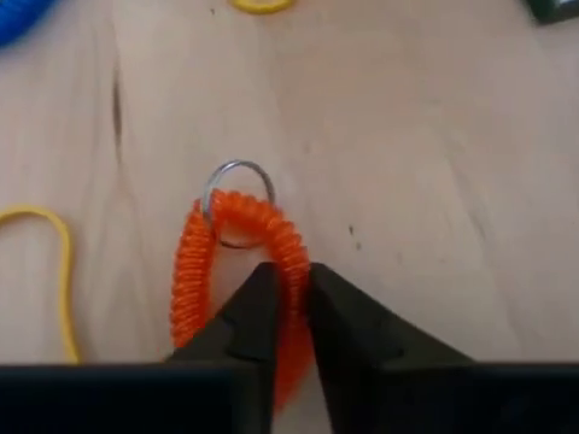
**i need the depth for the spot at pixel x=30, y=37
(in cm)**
About 11.8 centimetres from the camera.

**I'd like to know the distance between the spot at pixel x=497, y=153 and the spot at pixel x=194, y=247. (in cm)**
Close to 9.3 centimetres.

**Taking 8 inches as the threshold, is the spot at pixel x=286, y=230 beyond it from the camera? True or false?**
false

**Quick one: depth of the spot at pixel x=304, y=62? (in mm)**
123 millimetres or so.

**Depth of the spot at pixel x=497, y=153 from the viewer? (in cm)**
That's 12.1 centimetres.

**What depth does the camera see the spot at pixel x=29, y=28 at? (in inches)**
It's roughly 4.7 inches from the lens.

